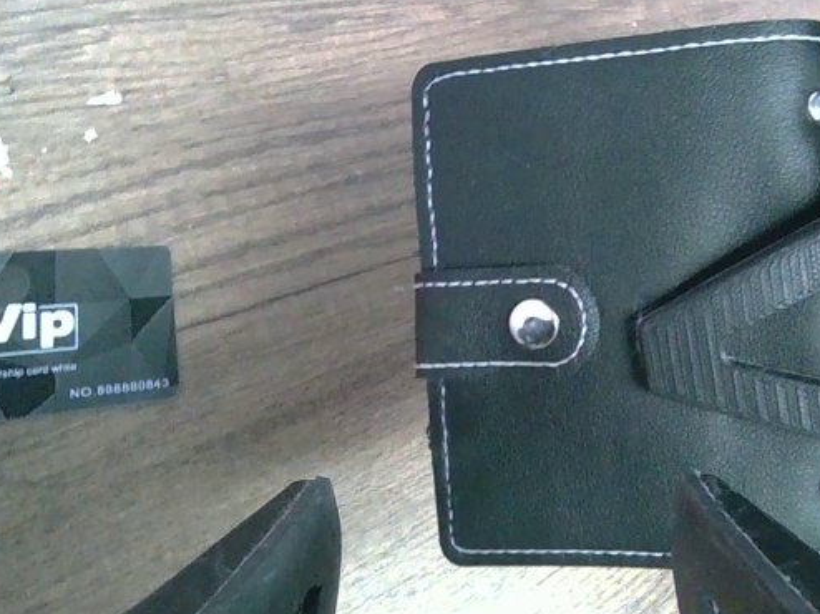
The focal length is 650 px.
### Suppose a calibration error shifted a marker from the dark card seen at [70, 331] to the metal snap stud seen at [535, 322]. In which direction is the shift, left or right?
Right.

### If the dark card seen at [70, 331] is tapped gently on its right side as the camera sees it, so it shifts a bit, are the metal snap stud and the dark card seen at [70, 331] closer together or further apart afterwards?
Further apart.

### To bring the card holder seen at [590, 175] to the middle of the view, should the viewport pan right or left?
Right.

